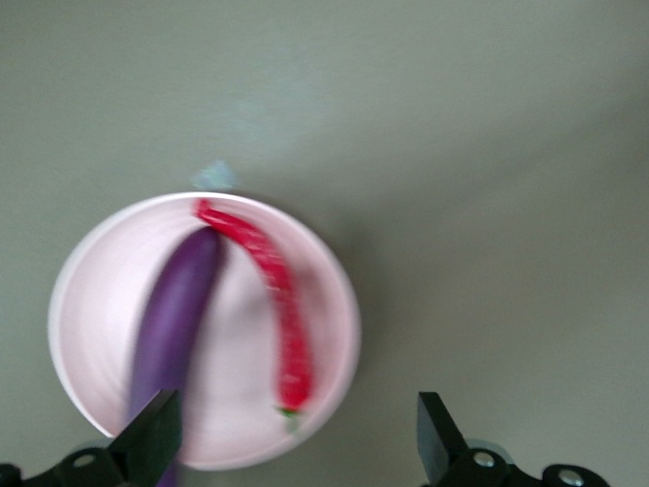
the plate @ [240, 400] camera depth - 11.7in
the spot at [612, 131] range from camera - 11.4in
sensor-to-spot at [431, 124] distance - 10.9in
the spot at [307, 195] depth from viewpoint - 10.9in
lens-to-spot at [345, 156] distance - 10.8in
